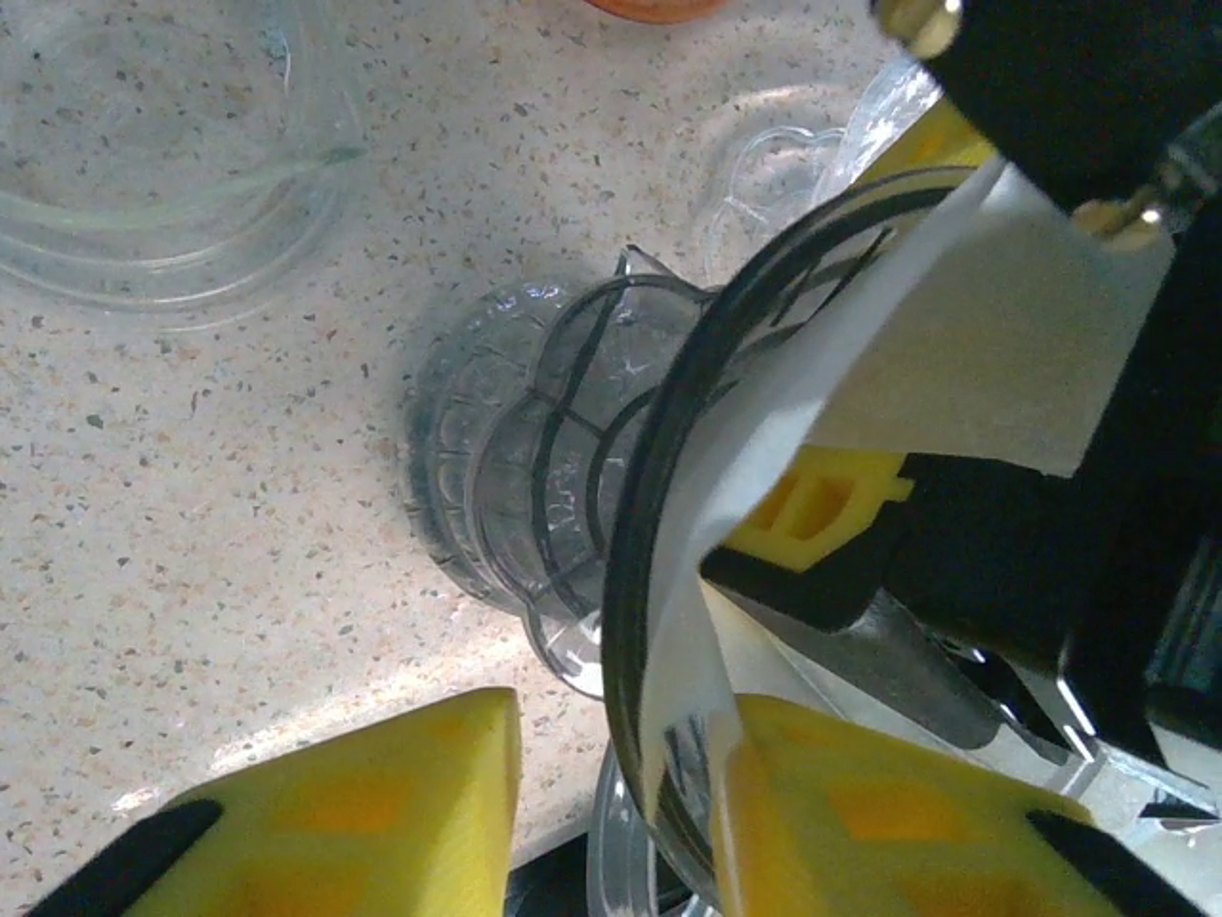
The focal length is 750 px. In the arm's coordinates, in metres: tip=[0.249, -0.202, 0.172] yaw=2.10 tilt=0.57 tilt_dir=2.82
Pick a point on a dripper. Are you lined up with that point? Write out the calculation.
Dripper: pixel (634, 575)
Where the gripper would land: (620, 730)
Gap right in the image ~ -0.005 m
Gap up in the image ~ 0.024 m
Image right, in the arm's axes = (cos(yaw), sin(yaw)) = (cos(2.10), sin(2.10)) = (-0.505, 0.863)
Image up, in the arm's axes = (-sin(yaw), cos(yaw)) = (-0.863, -0.505)
Move = gap right * image right + gap up * image up = -0.005 * (-0.505, 0.863) + 0.024 * (-0.863, -0.505) = (-0.018, -0.016) m
New position = tip + move = (0.249, -0.202) + (-0.018, -0.016) = (0.231, -0.218) m
Length of the move = sqrt((-0.018)**2 + (-0.016)**2) = 0.024 m
Lined up (within 0.02 m)? 0.024 >= 0.02, so no
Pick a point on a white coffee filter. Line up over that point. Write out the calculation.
White coffee filter: pixel (991, 325)
Where the gripper would land: (620, 730)
Gap right in the image ~ 0.030 m
Gap up in the image ~ 0.050 m
Image right, in the arm's axes = (cos(yaw), sin(yaw)) = (cos(2.10), sin(2.10)) = (-0.505, 0.863)
Image up, in the arm's axes = (-sin(yaw), cos(yaw)) = (-0.863, -0.505)
Move = gap right * image right + gap up * image up = 0.030 * (-0.505, 0.863) + 0.050 * (-0.863, -0.505) = (-0.058, 0.001) m
New position = tip + move = (0.249, -0.202) + (-0.058, 0.001) = (0.191, -0.201) m
Length of the move = sqrt((-0.058)**2 + 0.001**2) = 0.058 m
Lined up already (within 0.02 m)? 0.058 >= 0.02, so no
